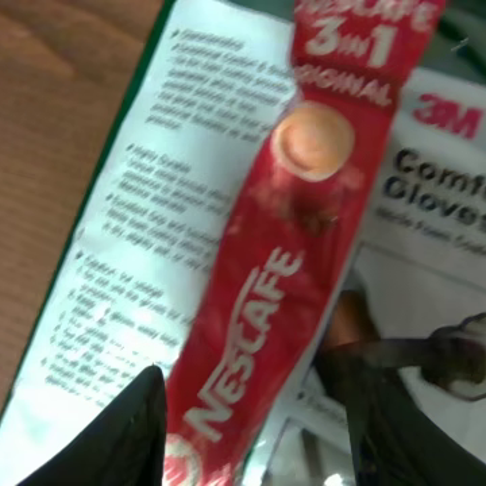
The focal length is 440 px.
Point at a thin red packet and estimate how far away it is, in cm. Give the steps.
Position in the image: (336, 103)
Opposite edges: (232, 214), (346, 258)
Size in pixels = √((346 − 232)² + (258 − 214)²) = 122 px
Physical size ≈ 3.0 cm
Distance from the camera = focal length × physical size / size in pixels = 440 × 3.0 / 122 = 10.8 cm
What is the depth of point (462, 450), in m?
0.060
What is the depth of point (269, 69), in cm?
11.5
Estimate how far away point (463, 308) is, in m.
0.100
